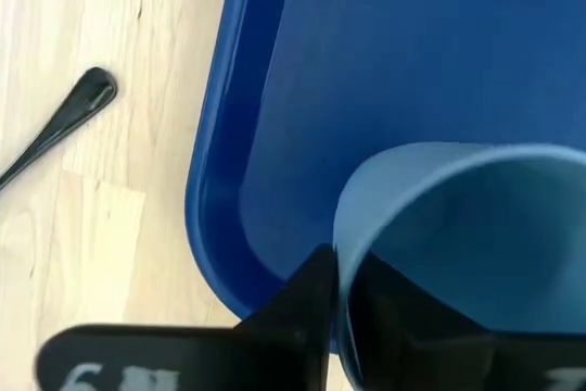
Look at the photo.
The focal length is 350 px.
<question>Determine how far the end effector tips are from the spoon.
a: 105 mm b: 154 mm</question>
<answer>b</answer>
